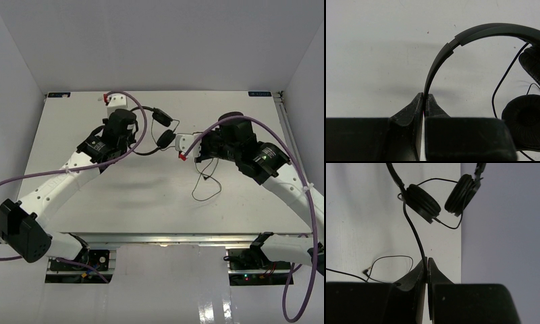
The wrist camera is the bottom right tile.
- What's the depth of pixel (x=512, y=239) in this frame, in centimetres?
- About 53 centimetres
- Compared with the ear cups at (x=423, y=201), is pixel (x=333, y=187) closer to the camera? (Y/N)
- N
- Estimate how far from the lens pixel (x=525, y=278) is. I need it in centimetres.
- About 51 centimetres
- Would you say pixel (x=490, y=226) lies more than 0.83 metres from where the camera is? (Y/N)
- N
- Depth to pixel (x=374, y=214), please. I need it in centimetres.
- About 38 centimetres
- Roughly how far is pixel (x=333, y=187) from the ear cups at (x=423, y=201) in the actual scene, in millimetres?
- About 255 millimetres
